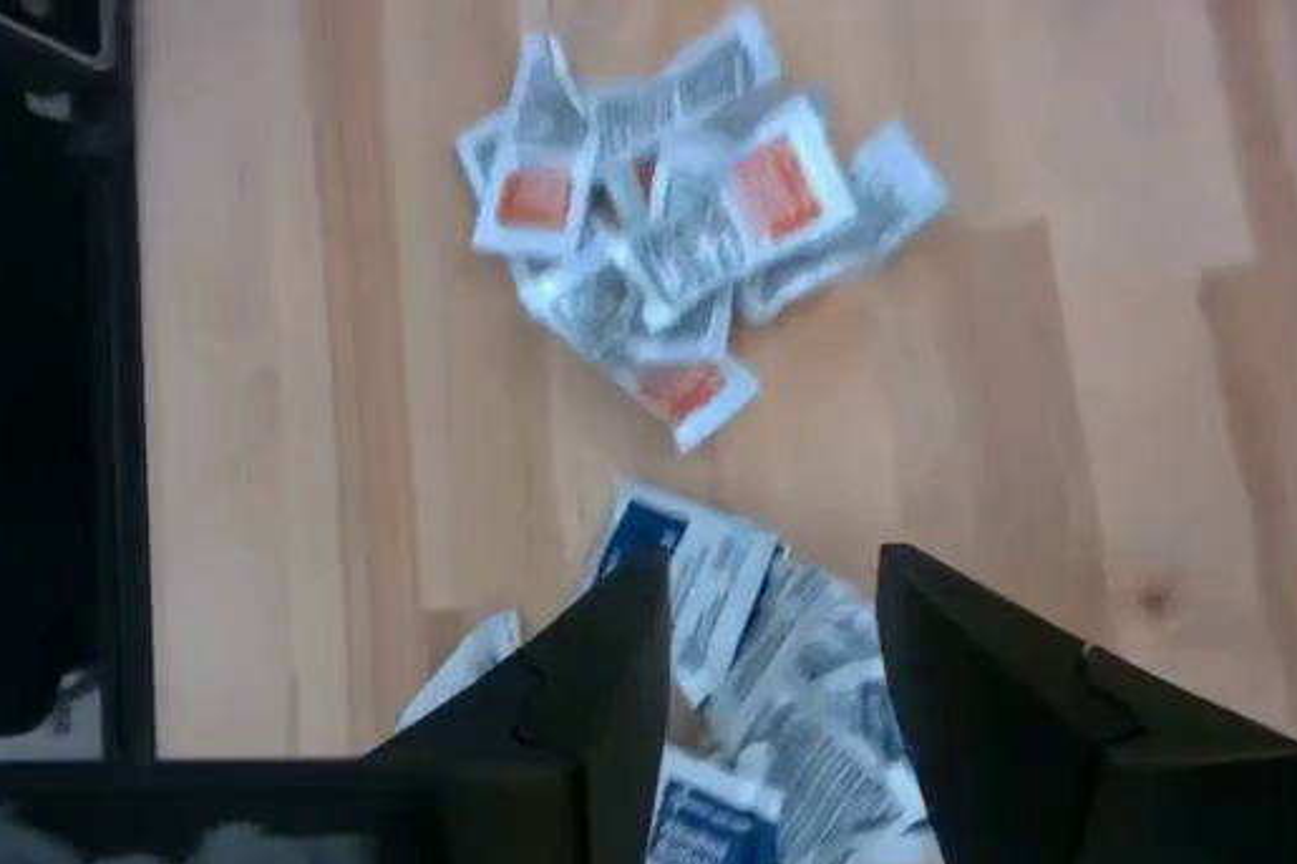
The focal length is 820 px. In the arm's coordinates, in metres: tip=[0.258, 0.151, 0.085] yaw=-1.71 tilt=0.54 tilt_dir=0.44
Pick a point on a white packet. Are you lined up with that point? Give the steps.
White packet: pixel (542, 180)
Spot straight below the gripper: (879, 553)
Offset right in the picture ≈ -0.089 m
Offset up in the picture ≈ 0.100 m
Picture right, in the arm's axes = (cos(yaw), sin(yaw)) = (cos(-1.71), sin(-1.71)) = (-0.139, -0.990)
Picture up, in the arm's axes = (-sin(yaw), cos(yaw)) = (0.990, -0.139)
Move = offset right × picture right + offset up × picture up = -0.089 × (-0.139, -0.990) + 0.100 × (0.990, -0.139) = (0.111, 0.074) m
New position = tip + move = (0.258, 0.151) + (0.111, 0.074) = (0.369, 0.225) m
Distance to move = √(0.111² + 0.074²) = 0.133 m
Lined up (within 0.02 m)? 0.133 ≥ 0.02, so no
